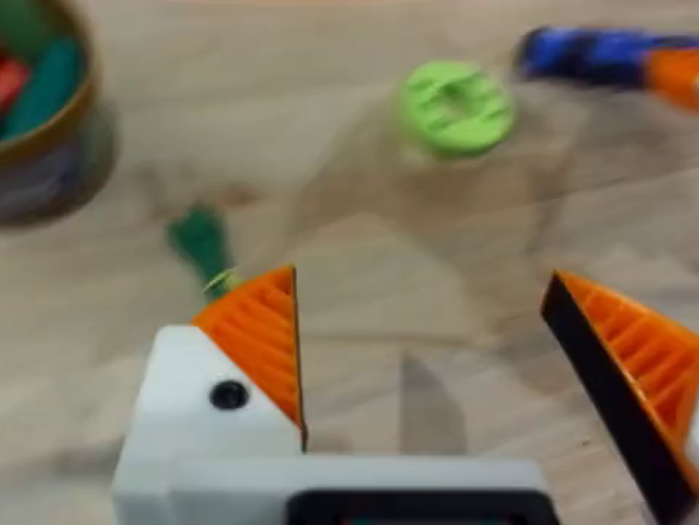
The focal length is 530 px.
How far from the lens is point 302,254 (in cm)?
37.0

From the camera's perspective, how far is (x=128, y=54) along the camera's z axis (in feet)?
1.268

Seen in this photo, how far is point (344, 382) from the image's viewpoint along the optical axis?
0.350m

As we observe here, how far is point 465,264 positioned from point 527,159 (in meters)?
0.111

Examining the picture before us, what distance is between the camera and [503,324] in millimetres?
391

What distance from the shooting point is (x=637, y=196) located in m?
0.457

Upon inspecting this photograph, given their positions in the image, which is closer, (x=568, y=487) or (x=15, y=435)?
(x=15, y=435)

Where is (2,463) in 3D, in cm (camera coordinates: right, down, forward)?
(-20.1, 11.6, 28.8)

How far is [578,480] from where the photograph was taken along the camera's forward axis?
37.0 cm

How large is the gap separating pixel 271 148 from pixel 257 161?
0.052ft

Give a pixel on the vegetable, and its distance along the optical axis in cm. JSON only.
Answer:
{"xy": [198, 241], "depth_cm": 35.4}

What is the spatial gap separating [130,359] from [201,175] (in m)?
0.136

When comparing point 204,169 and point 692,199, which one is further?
point 692,199

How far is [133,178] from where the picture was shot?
35.7 cm

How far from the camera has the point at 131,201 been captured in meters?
0.352

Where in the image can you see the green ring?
(459, 105)

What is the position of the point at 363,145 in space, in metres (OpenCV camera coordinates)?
(0.010, -0.090, 0.410)

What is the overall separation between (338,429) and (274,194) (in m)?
0.167

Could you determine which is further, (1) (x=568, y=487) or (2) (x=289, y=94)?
(2) (x=289, y=94)
